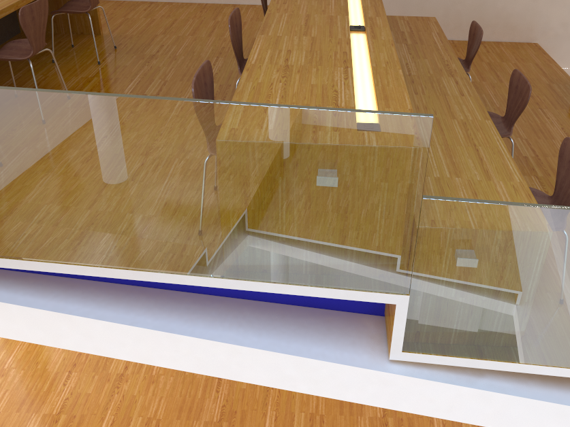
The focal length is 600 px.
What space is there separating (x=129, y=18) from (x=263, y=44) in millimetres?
3192

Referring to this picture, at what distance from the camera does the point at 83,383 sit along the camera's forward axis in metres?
5.66

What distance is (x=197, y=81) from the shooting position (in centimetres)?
253

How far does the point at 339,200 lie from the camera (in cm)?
222

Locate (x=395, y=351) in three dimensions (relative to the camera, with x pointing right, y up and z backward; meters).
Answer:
(0.47, -0.59, -2.57)

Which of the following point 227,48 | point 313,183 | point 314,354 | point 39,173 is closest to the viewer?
point 313,183

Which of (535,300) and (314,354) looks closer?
(535,300)

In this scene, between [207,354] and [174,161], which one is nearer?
[174,161]

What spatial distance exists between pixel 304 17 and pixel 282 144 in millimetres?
1845

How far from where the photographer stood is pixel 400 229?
7.37ft

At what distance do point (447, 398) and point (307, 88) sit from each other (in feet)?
4.87

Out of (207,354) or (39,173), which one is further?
(207,354)

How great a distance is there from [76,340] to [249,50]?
10.2 ft

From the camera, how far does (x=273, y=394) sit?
5.34 meters

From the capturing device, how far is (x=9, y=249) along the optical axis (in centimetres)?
259

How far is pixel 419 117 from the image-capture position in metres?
2.00

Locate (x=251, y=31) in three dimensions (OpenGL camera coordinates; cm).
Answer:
(-31, 168, -557)

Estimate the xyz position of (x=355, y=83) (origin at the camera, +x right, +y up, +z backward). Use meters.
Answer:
(0.33, 0.61, -2.79)

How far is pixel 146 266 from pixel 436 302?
1191 mm

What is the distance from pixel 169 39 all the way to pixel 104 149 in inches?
132

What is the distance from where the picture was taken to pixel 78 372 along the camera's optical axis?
577 cm

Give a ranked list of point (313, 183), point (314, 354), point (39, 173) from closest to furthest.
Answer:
point (313, 183)
point (39, 173)
point (314, 354)

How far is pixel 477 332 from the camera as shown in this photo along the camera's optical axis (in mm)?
2458
